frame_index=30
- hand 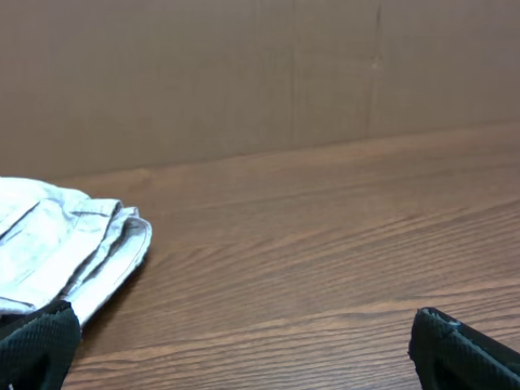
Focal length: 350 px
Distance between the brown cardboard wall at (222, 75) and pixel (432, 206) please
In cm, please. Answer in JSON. {"estimate_cm": 36.6}
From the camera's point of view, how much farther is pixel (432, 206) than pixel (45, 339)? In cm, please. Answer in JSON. {"estimate_cm": 37.8}
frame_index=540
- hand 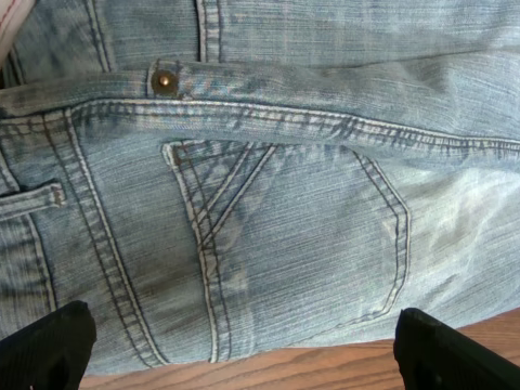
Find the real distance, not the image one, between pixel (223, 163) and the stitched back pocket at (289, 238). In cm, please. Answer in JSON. {"estimate_cm": 5.2}
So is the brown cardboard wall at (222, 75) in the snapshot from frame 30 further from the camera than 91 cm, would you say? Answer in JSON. {"estimate": false}
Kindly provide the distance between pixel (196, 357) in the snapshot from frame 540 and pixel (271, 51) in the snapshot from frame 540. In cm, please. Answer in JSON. {"estimate_cm": 16.5}
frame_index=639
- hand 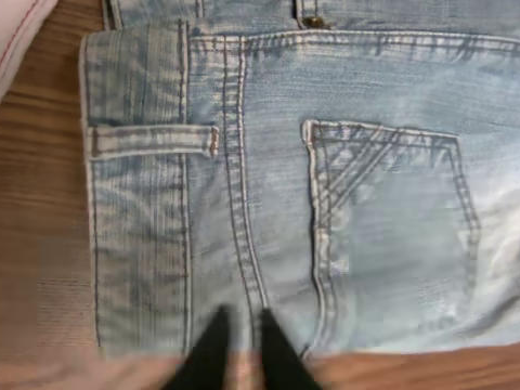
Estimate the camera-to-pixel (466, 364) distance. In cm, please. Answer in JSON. {"estimate_cm": 30.7}
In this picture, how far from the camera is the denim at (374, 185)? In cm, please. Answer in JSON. {"estimate_cm": 22.5}
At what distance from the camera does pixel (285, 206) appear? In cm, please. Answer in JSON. {"estimate_cm": 21.3}
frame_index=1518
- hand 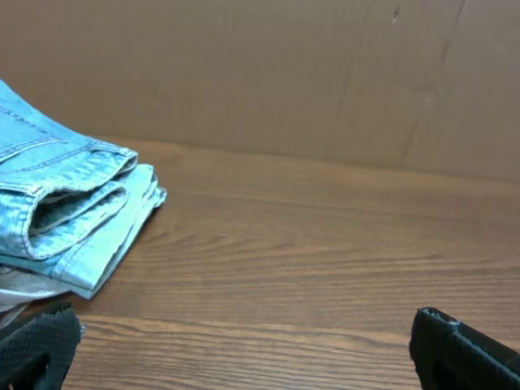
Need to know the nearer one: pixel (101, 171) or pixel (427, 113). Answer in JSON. {"estimate": "pixel (101, 171)"}
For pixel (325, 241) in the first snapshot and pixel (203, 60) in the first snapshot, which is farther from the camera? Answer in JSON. {"estimate": "pixel (203, 60) in the first snapshot"}
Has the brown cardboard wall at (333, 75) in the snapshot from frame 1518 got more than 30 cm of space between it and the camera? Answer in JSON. {"estimate": true}
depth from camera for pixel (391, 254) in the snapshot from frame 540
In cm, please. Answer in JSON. {"estimate_cm": 20.9}
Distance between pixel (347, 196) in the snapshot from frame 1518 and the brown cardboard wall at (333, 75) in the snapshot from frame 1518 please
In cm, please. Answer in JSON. {"estimate_cm": 20.0}
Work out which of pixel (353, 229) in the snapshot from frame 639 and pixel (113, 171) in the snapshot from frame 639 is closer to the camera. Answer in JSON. {"estimate": "pixel (113, 171) in the snapshot from frame 639"}
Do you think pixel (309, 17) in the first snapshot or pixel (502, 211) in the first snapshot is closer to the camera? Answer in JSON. {"estimate": "pixel (502, 211) in the first snapshot"}
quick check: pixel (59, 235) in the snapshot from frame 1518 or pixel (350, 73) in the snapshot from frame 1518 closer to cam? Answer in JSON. {"estimate": "pixel (59, 235) in the snapshot from frame 1518"}
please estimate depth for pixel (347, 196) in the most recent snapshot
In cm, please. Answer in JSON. {"estimate_cm": 53.7}
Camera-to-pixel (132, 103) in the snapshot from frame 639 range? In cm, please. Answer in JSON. {"estimate_cm": 17.4}
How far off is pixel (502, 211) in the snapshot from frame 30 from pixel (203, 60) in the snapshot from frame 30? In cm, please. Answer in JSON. {"estimate_cm": 46.2}
